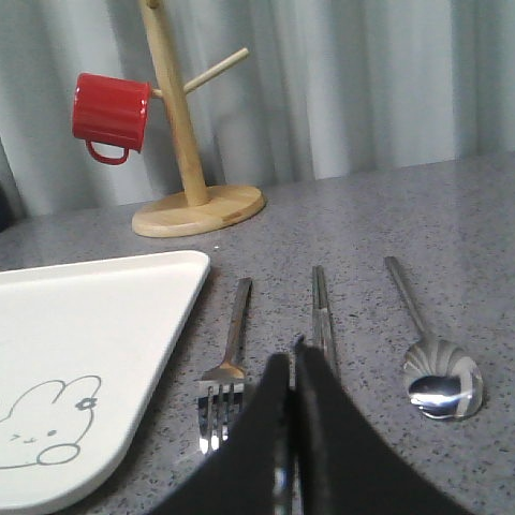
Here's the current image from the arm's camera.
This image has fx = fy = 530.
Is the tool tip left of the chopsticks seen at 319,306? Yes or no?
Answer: Yes.
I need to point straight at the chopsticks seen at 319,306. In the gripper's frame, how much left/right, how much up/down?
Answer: 18 mm to the right, then 93 mm down.
